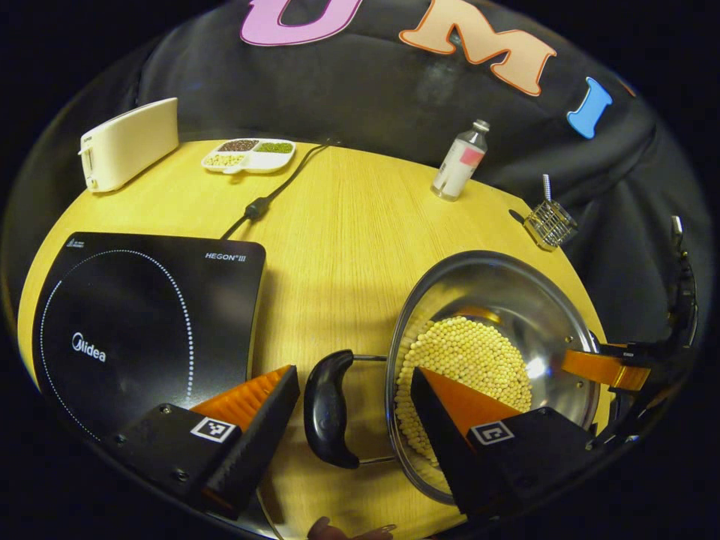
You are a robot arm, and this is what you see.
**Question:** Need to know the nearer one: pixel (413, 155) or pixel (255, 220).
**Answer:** In the depth comparison of pixel (413, 155) and pixel (255, 220), the closer one is pixel (255, 220).

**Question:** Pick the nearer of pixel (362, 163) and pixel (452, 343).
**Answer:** Depth-wise, of pixel (362, 163) and pixel (452, 343), the nearer is pixel (452, 343).

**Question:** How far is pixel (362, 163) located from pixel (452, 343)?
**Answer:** The Euclidean distance from pixel (362, 163) to pixel (452, 343) measures 40.6 centimetres.

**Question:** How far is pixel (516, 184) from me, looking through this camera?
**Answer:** The camera sees pixel (516, 184) at a depth of 55.0 centimetres.

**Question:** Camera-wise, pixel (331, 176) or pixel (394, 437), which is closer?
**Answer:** Between pixel (394, 437) and pixel (331, 176), the nearer to the camera turns out to be pixel (394, 437).

